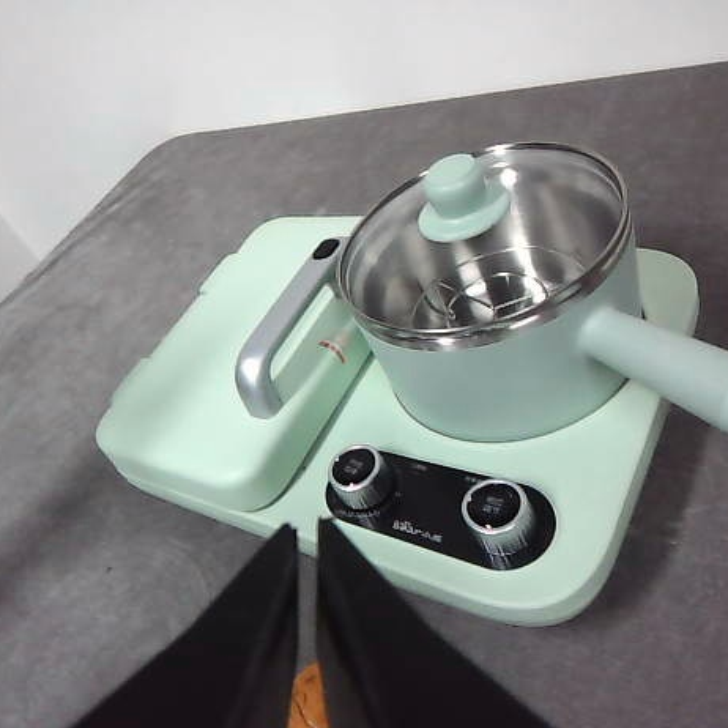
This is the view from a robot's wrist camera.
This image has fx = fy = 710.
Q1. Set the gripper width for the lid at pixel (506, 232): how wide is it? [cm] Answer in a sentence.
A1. The lid at pixel (506, 232) measures 9.3 centimetres across.

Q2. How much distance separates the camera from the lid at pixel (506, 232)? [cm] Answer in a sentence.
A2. The range from the camera to the lid at pixel (506, 232) is 39.5 centimetres.

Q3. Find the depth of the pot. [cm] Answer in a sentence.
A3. The picture puts the pot at a depth of 40.2 centimetres.

